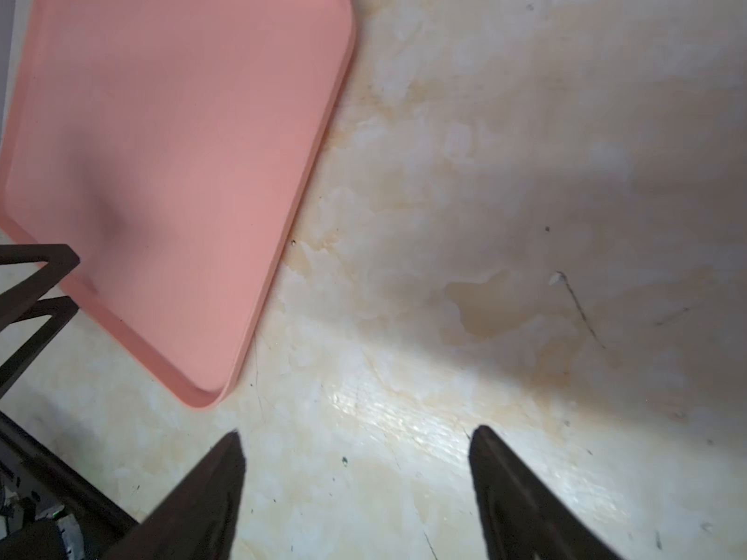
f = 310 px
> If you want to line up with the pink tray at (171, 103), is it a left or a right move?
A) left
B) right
A
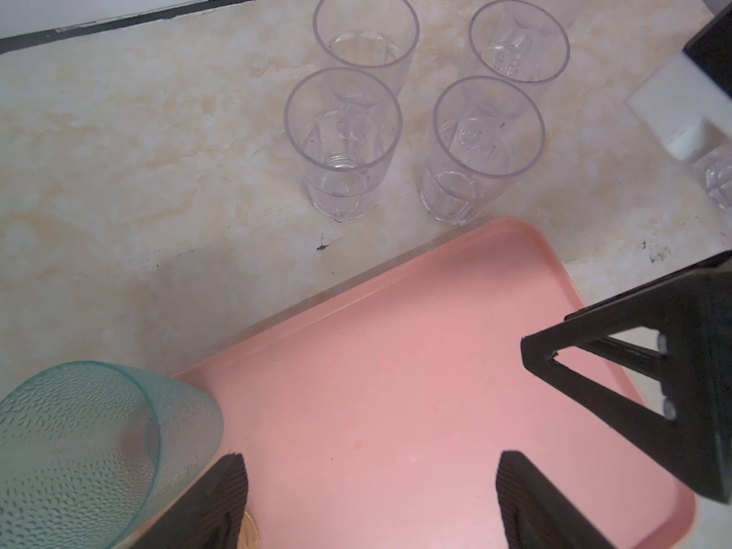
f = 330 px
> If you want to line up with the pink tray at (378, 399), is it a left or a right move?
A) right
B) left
A
